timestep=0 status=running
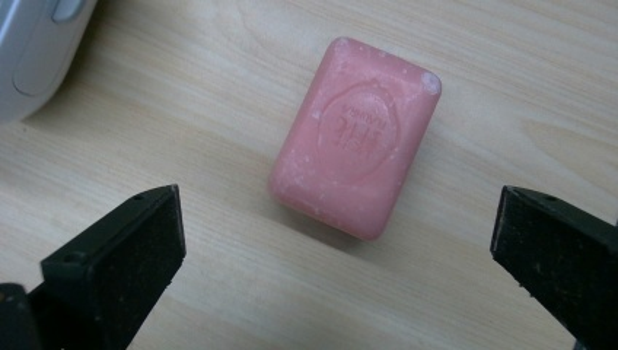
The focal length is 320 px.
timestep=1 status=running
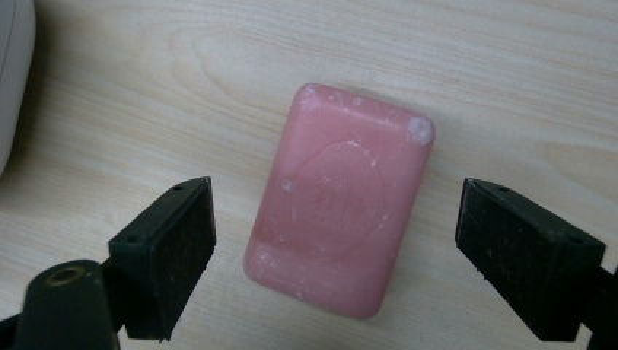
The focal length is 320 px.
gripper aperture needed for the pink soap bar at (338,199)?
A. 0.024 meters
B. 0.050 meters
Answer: B.
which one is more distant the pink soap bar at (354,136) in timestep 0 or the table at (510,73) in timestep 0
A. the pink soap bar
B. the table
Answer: B.
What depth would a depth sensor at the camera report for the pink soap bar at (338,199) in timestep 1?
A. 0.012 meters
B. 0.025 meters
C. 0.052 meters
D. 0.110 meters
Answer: D.
